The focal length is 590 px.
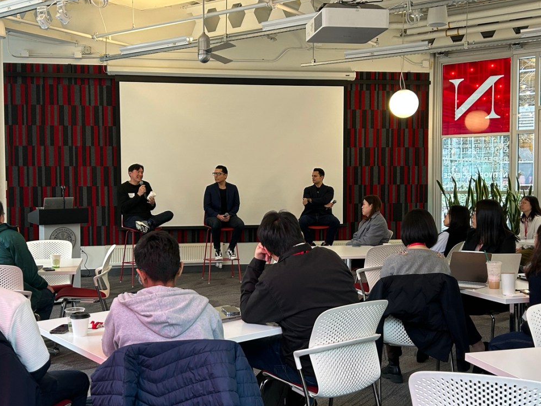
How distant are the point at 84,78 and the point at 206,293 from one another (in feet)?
12.4

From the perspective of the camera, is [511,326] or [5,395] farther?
[511,326]

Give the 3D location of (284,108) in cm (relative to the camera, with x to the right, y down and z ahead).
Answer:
(20, -142, 897)

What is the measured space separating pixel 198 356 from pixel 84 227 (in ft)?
23.8

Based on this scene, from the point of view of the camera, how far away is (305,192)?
8.74 metres

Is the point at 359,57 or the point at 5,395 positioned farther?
the point at 359,57

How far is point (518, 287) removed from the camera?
3.66 meters

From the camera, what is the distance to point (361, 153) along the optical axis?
941 centimetres

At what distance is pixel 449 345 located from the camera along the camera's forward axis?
129 inches

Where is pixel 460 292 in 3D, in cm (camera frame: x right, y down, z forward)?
(109, 51, 343)

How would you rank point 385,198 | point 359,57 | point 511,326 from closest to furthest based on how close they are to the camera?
point 511,326 < point 359,57 < point 385,198

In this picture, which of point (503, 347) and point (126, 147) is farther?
point (126, 147)

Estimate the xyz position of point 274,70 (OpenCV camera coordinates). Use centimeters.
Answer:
(6, -199, 896)

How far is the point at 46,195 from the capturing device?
28.1ft

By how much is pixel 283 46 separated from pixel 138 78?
7.36ft

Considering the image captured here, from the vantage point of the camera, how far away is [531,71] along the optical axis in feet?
28.4

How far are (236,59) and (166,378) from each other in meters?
7.61

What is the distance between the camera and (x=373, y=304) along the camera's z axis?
2679 mm

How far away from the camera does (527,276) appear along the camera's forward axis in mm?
3169

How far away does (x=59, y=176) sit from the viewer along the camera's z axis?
858 centimetres

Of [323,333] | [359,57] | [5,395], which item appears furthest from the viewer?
[359,57]

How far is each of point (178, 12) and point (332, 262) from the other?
696 cm

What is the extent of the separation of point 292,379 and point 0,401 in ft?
4.37
